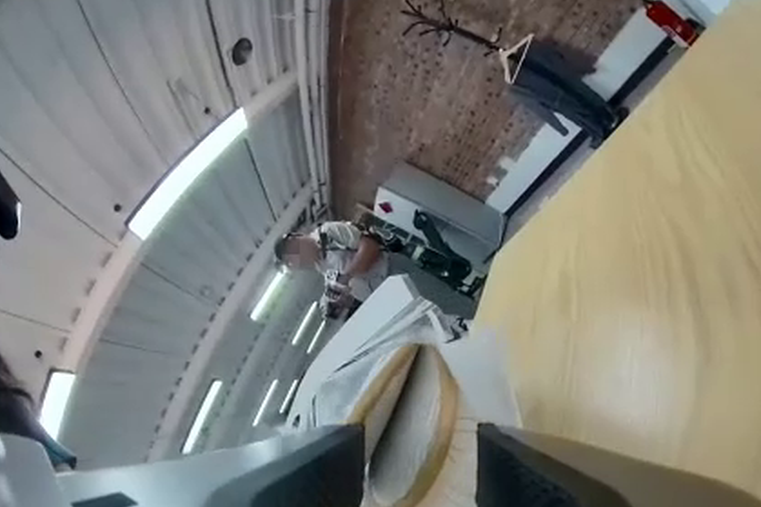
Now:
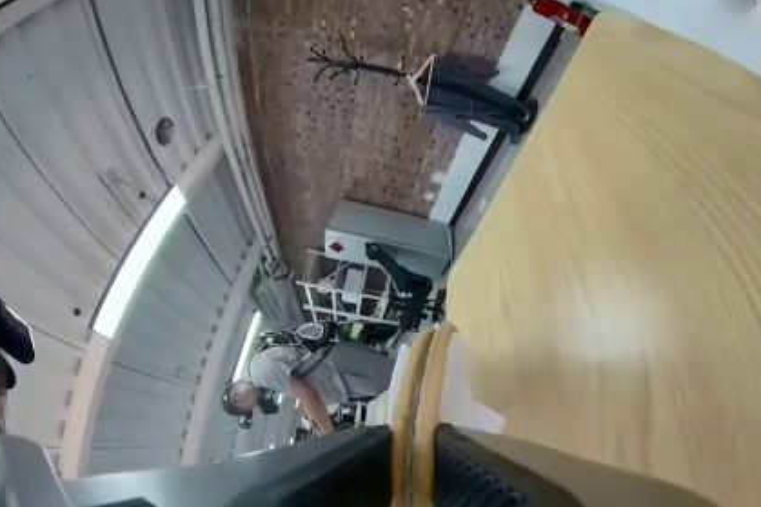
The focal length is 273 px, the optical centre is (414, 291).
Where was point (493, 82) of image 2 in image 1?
[587, 79]
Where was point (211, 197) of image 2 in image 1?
[275, 128]
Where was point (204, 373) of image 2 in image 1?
[228, 297]
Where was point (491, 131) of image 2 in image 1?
[573, 129]
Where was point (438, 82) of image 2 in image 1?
[530, 64]
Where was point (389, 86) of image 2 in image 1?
[479, 56]
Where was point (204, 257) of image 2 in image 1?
[255, 185]
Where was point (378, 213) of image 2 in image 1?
[436, 184]
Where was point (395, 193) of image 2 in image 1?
[457, 168]
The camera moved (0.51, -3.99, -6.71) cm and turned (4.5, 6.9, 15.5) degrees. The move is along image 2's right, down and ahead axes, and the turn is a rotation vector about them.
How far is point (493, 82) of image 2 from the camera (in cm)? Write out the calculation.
Match in image 1: (587, 79)
Lens distortion: too large to triangulate
Depth ≈ 188.8 cm
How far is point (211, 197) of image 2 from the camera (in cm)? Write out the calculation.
Match in image 1: (275, 128)
Lens distortion: too large to triangulate
Depth ≈ 265.7 cm
